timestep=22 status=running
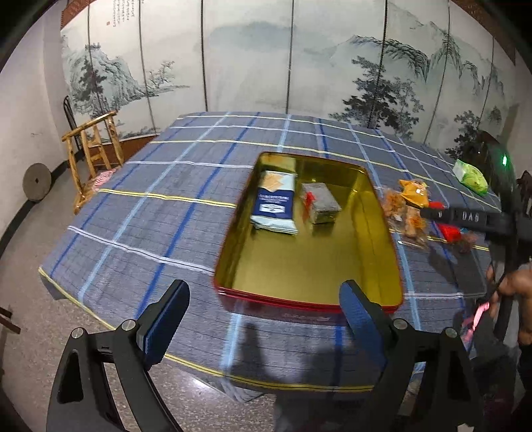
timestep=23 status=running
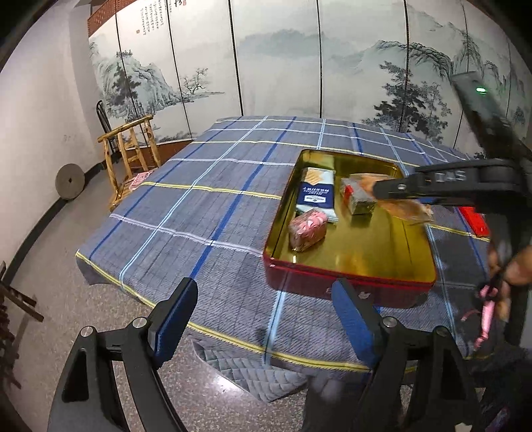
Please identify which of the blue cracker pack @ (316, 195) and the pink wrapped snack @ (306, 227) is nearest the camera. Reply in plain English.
The pink wrapped snack.
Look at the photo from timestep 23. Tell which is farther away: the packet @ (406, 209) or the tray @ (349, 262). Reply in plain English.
the tray
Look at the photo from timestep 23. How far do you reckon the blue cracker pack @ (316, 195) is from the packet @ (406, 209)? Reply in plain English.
Looks like 5.4 inches.
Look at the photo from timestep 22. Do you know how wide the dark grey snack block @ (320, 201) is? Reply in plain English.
Just about 1.8 inches.
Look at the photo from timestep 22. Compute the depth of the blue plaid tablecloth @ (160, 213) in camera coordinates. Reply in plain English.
Close to 11.1 inches.
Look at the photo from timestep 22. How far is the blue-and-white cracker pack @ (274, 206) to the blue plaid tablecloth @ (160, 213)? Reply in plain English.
About 6.8 inches, straight-line.
